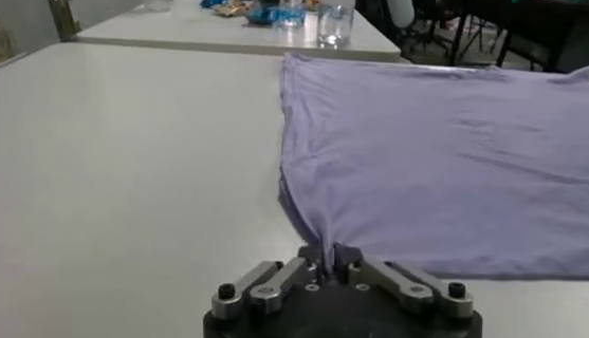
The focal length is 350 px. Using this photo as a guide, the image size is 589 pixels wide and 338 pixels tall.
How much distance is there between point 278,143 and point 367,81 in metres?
0.22

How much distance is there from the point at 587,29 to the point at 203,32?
2.44 m

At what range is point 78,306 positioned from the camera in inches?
7.53

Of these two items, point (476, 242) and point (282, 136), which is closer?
point (476, 242)

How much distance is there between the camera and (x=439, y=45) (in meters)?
3.79

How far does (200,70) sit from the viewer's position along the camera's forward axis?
0.51 meters

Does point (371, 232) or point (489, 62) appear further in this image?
point (489, 62)

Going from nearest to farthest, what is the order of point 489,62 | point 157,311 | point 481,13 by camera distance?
point 157,311 < point 481,13 < point 489,62

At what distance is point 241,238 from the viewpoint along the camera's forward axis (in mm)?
239

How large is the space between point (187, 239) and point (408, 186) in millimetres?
179

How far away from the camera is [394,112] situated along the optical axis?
1.371 ft

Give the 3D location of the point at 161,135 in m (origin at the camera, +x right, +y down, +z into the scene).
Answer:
(-0.131, -0.033, 0.348)

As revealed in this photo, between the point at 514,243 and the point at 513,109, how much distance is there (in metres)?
0.28

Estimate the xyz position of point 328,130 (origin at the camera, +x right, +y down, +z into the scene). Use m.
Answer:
(0.036, -0.041, 0.369)

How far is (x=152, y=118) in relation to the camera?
37.6 cm

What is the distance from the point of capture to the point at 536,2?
2008 mm

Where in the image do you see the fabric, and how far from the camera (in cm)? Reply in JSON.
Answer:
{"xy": [466, 169], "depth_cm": 31.9}

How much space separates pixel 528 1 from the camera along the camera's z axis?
6.787 feet
